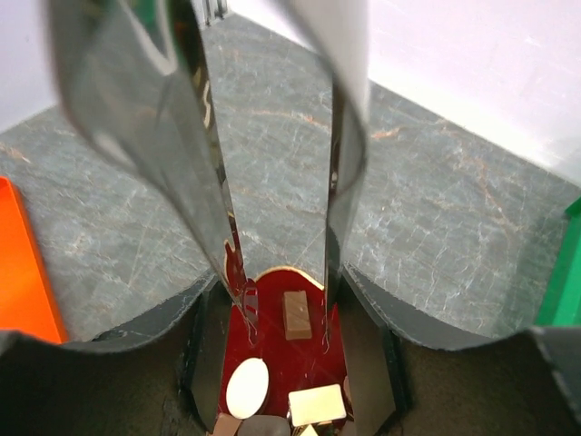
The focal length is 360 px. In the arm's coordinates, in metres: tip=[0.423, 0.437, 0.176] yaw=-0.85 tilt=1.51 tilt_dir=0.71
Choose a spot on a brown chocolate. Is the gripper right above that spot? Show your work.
Brown chocolate: at (295, 306)
Spot straight below the gripper: (279, 363)
Gap right in the picture: about 0.012 m
Gap up in the picture: about 0.040 m
Picture right, in the arm's axes = (cos(yaw), sin(yaw)) = (cos(-0.85), sin(-0.85)) = (0.660, -0.751)
Picture up, in the arm's axes = (-sin(yaw), cos(yaw)) = (0.751, 0.660)
Move = gap right * picture right + gap up * picture up = 0.012 * (0.660, -0.751) + 0.040 * (0.751, 0.660) = (0.038, 0.017) m
Target = tip + move = (0.423, 0.437) + (0.038, 0.017) = (0.461, 0.454) m
Distance to move = sqrt(0.038^2 + 0.017^2) = 0.042 m
Lined up (within 0.02 m)? 0.042 >= 0.02, so no
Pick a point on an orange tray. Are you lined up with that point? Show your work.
Orange tray: at (29, 309)
Spot straight below the gripper: (279, 363)
Gap right in the picture: about -0.208 m
Gap up in the picture: about 0.044 m
Picture right, in the arm's axes = (cos(yaw), sin(yaw)) = (cos(-0.85), sin(-0.85)) = (0.660, -0.751)
Picture up, in the arm's axes = (-sin(yaw), cos(yaw)) = (0.751, 0.660)
Move = gap right * picture right + gap up * picture up = -0.208 * (0.660, -0.751) + 0.044 * (0.751, 0.660) = (-0.104, 0.185) m
Target = tip + move = (0.423, 0.437) + (-0.104, 0.185) = (0.319, 0.622) m
Distance to move = sqrt((-0.104)^2 + 0.185^2) = 0.212 m
Lined up (within 0.02 m)? 0.212 >= 0.02, so no
